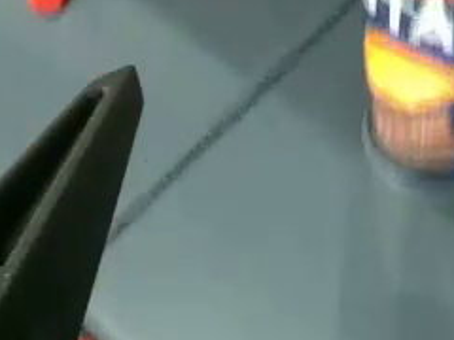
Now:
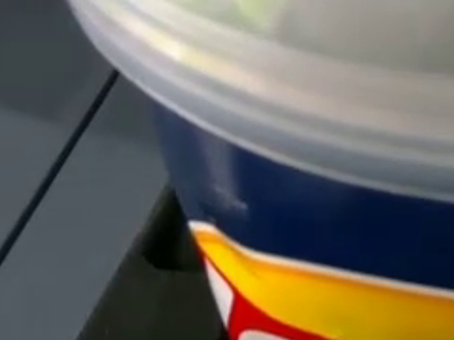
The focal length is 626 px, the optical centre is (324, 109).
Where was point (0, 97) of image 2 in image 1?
[209, 42]
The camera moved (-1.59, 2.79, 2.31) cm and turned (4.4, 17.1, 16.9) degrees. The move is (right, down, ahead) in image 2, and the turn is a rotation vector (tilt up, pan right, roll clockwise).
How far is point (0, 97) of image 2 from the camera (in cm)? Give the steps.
Match in image 1: (209, 42)
Lens distortion: small
With the camera's turn undone = (209, 42) rotated by (-4.4, -17.1, -16.9) degrees = (-8, 155)
Shift in y = 155 − 97 = 58 px
Pixels from centre = 155 − 109 = 46 px
Depth = (focal length × move down − pixels from centre × move ahead) ÷ shift = (626 × 2.79 − 46 × 2.31) ÷ 58 = (1746.54 − 106.26) ÷ 58 = 1640.28 ÷ 58 = 28.3 cm
